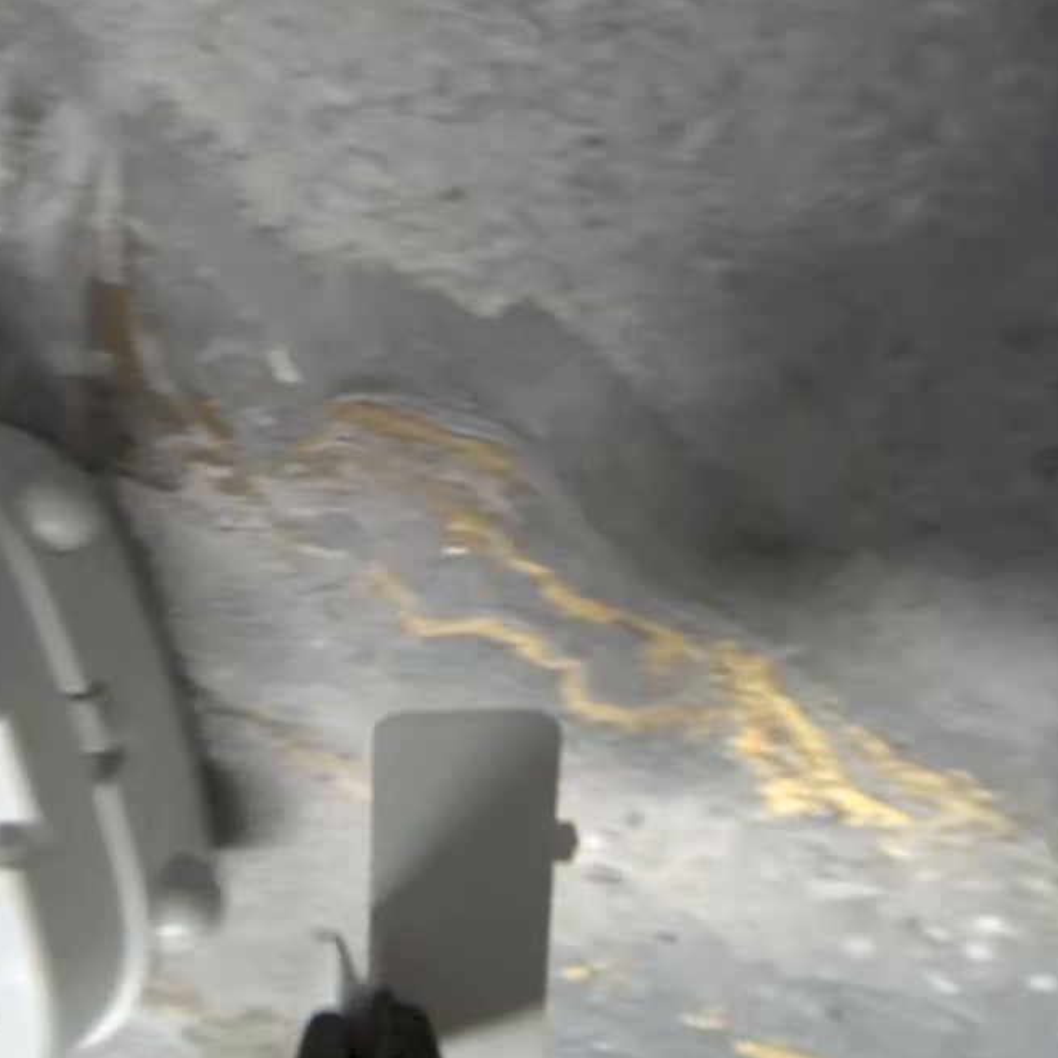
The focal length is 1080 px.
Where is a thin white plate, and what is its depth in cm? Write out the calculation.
Location: (460, 838)
Opposite edges: (368, 981), (546, 988)
Size in the image = √((546 - 368)² + (988 - 981)²) = 178 px
Real size ≈ 1.5 cm
Depth = focal length · real size / size in the image = 1080 · 1.5 / 178 = 9.1 cm
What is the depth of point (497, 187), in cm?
13.4
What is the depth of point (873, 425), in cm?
12.1
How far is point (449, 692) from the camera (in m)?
0.15
